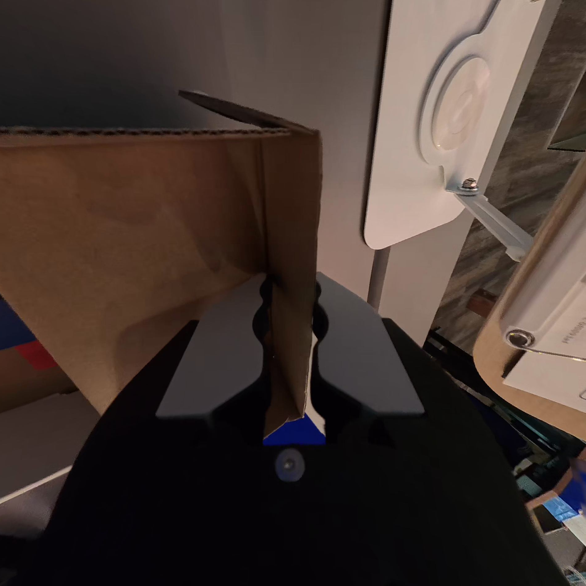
### Find the depth of the spot at pixel column 47, row 424. In meters, please. Tell me briefly.
Somewhere near 0.150 metres.

### Estimate how far from the lens the spot at pixel column 36, row 243 is. In meters, please. Tell me briefly.
Depth: 0.079 metres.

### How much depth separates the spot at pixel column 126, row 432 from the spot at pixel column 81, row 356? In meters, please. Tell me briefly.
Around 0.046 metres, I think.

### Guess how far the spot at pixel column 470, row 374 is from the lens. In meters, please. Tell me briefly.
That's 2.285 metres.

